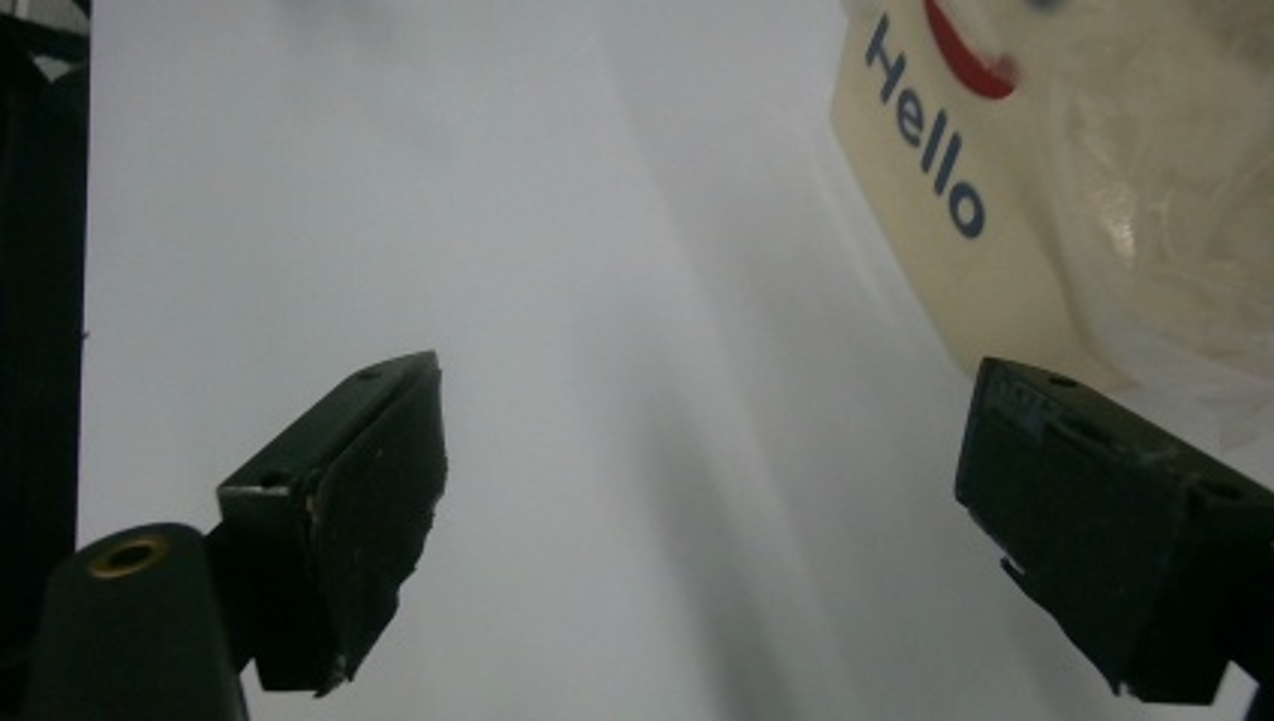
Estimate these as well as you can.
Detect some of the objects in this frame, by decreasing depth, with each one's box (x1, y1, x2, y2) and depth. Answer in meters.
beige hello box: [832, 0, 1121, 388], 0.170 m
clear plastic bag: [847, 0, 1274, 445], 0.110 m

